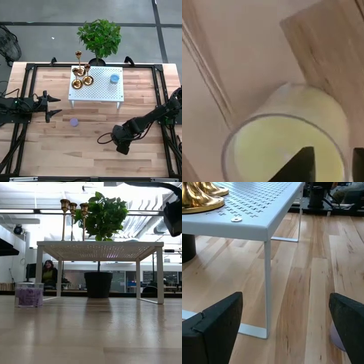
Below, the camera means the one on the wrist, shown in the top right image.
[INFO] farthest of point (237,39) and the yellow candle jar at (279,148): point (237,39)
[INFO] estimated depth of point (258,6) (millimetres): 141
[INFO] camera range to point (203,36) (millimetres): 154
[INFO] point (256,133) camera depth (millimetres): 119
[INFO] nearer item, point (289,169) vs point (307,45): point (289,169)
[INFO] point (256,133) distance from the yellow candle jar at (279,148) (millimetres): 11
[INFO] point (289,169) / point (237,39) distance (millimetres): 85
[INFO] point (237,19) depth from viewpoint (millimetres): 146
